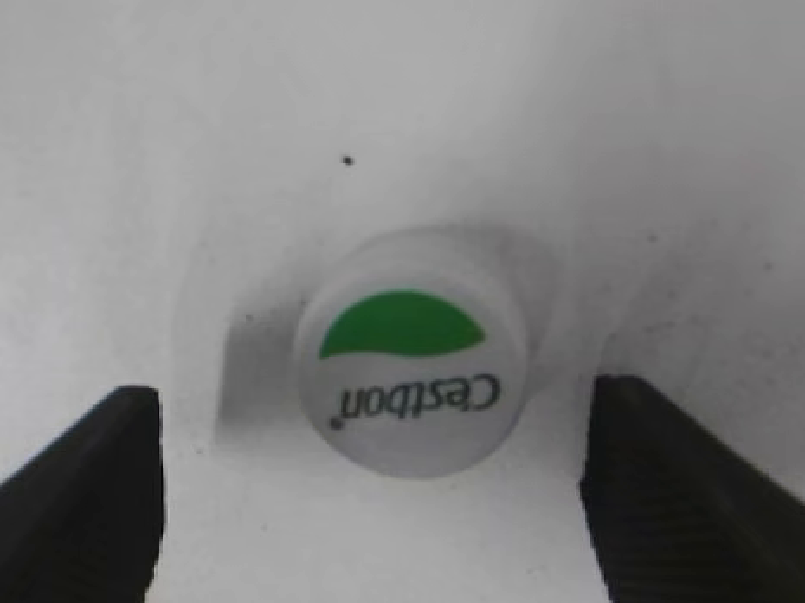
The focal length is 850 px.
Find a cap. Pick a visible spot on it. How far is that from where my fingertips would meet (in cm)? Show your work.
Where the fingertips would meet: at (380, 448), depth ≈ 12.1 cm
Cap: at (414, 350), depth ≈ 11.0 cm
Ahead = object depth - fingertip depth = 11.0 - 12.1 = -1.1 cm
Right of the fingertips ≈ 0.5 cm
Down from the fingertips ≈ -1.5 cm
Straight-line distance = √(ahead² + right² + down²) = √((-1.1)² + 0.5² + (-1.5)²) = 1.9 cm
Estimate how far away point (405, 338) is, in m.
0.109
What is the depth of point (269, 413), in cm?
12.5
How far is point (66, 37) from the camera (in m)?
0.113
